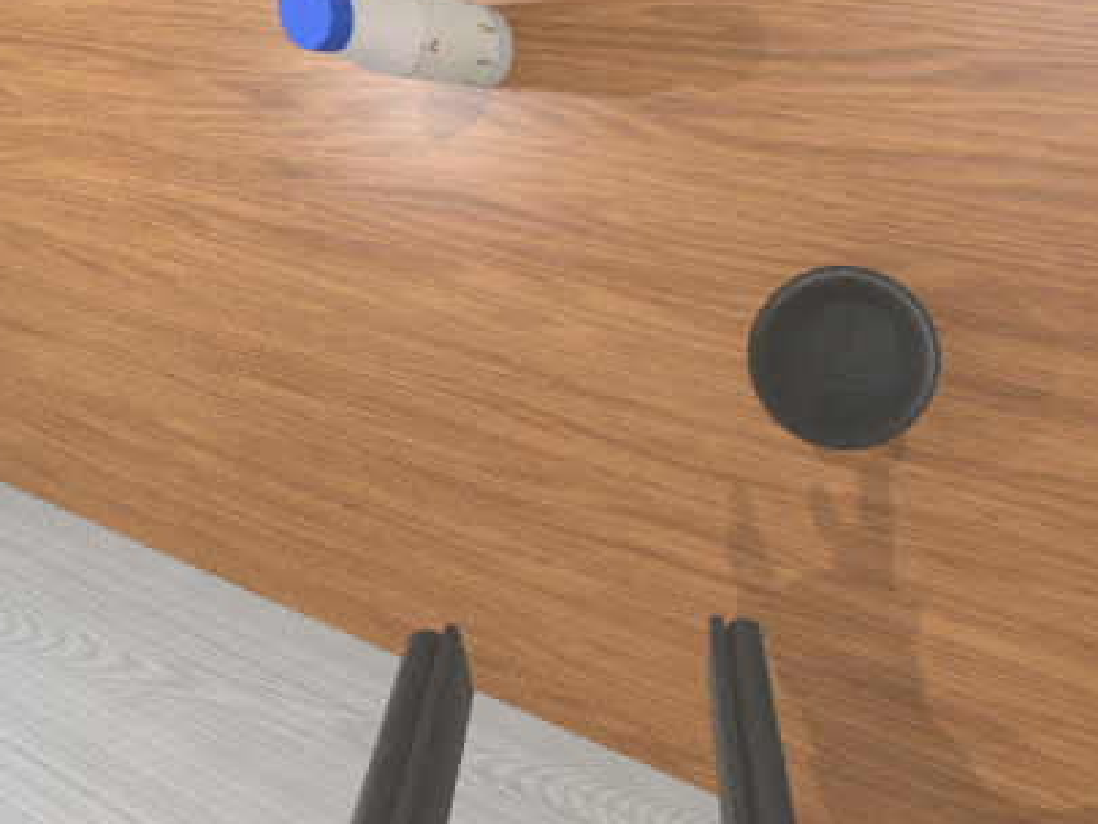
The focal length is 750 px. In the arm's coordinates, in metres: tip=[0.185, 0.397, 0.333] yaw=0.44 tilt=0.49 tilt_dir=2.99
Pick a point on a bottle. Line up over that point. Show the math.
Bottle: pixel (397, 28)
Going straight down, the gripper lands at: (874, 295)
Offset right in the image ≈ -0.209 m
Offset up in the image ≈ 0.131 m
Image right, in the arm's axes = (cos(yaw), sin(yaw)) = (cos(0.44), sin(0.44)) = (0.905, 0.426)
Image up, in the arm's axes = (-sin(yaw), cos(yaw)) = (-0.426, 0.905)
Move = offset right × image right + offset up × image up = -0.209 × (0.905, 0.426) + 0.131 × (-0.426, 0.905) = (-0.245, 0.030) m
New position = tip + move = (0.185, 0.397) + (-0.245, 0.030) = (-0.060, 0.427) m
Distance to move = √((-0.245)² + 0.030²) = 0.247 m
Lined up before moving (within 0.02 m)? 0.247 ≥ 0.02, so no
